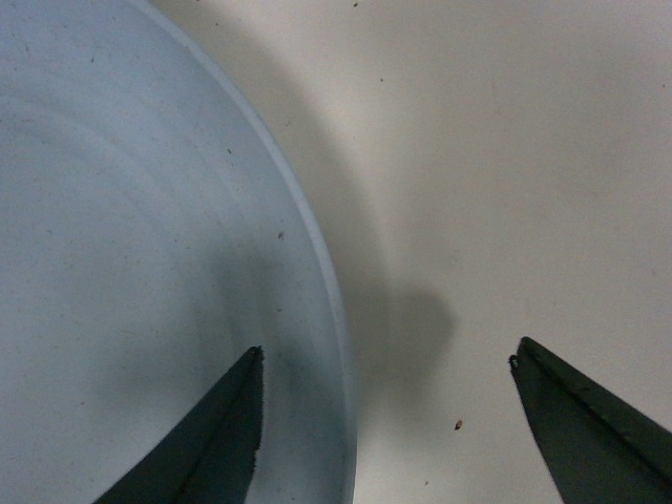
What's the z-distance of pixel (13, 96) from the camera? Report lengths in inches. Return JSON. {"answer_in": 4.3}
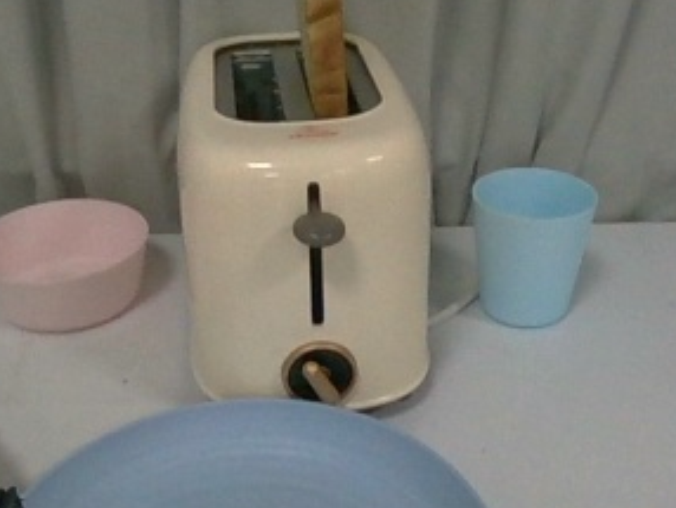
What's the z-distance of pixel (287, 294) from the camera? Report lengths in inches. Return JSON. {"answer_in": 18.6}
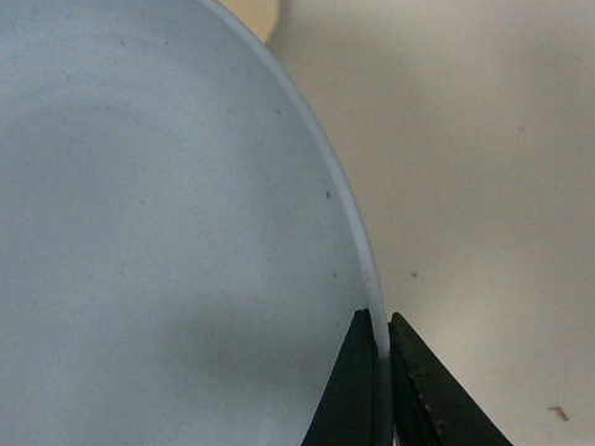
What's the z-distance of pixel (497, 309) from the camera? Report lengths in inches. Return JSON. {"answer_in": 9.5}
